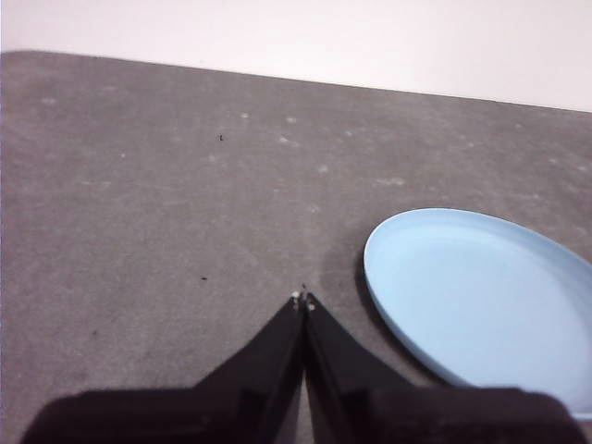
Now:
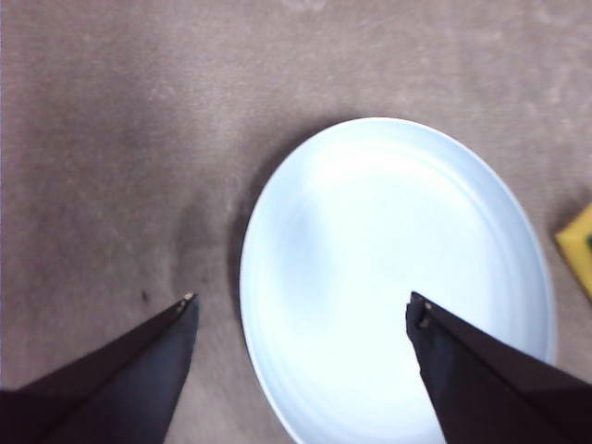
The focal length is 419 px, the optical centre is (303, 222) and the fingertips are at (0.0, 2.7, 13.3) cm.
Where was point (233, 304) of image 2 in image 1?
[360, 297]
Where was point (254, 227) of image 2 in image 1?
[368, 258]
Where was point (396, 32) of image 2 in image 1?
[455, 193]
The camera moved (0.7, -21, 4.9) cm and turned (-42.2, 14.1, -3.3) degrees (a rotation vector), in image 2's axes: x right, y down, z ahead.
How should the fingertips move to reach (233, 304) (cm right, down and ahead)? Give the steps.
Match in image 1: (360, 297)
Lens distortion: small
Corrected for the turn = (360, 297) rotated by (42.2, -14.1, 3.3) degrees = (257, -41)
Parallax in y = -41 - 304 = -345 px
Pixels from centre = -41 - 222 = -263 px
Depth = (focal length * move down - pixels from centre * move ahead) / parallax = (419 * (-21) - (-263) * 4.9) / (-345) = (-8799 - (-1288.7)) / (-345) = -7510.3 / (-345) = 21.8 cm
Right of the camera = (x - centre x) * depth / focal length = (233 - 303) * 21.8 / 419 = -3.6 cm
Down from the camera = (y - centre y) * depth / focal length = (304 - 222) * 21.8 / 419 = 4.3 cm
Offset = (right, down, depth) - fingertips = (-3.6, 4.3, 21.8) - (0.0, 2.7, 13.3) = (-3.6, 1.6, 8.5) cm
Is that point where the fingertips would close? no
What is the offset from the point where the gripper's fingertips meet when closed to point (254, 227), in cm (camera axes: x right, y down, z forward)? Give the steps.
Match in image 1: (368, 258)
Lens distortion: small
Corrected for the turn = (368, 258) rotated by (42.2, -14.1, 3.3) degrees = (270, -96)
Parallax in y = -96 - 227 = -323 px
Pixels from centre = -96 - 222 = -318 px
Depth = (focal length * move down - pixels from centre * move ahead) / parallax = (419 * (-21) - (-318) * 4.9) / (-323) = (-8799 - (-1558.2)) / (-323) = -7240.8 / (-323) = 22.4 cm
Right of the camera = (x - centre x) * depth / focal length = (254 - 303) * 22.4 / 419 = -2.6 cm
Down from the camera = (y - centre y) * depth / focal length = (227 - 222) * 22.4 / 419 = 0.3 cm
Offset = (right, down, depth) - fingertips = (-2.6, 0.3, 22.4) - (0.0, 2.7, 13.3) = (-2.6, -2.4, 9.1) cm
Is that point where the fingertips would close? no
